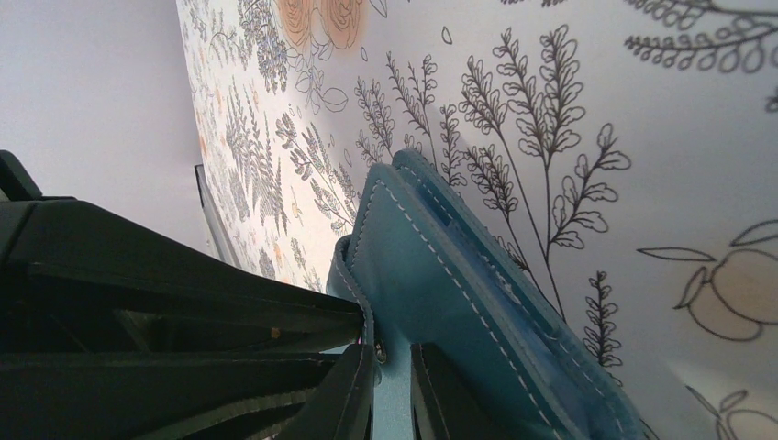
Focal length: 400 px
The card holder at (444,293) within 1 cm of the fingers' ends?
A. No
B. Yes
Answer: A
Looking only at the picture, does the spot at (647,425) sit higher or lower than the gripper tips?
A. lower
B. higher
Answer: A
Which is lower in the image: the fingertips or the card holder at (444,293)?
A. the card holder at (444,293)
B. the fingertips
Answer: B
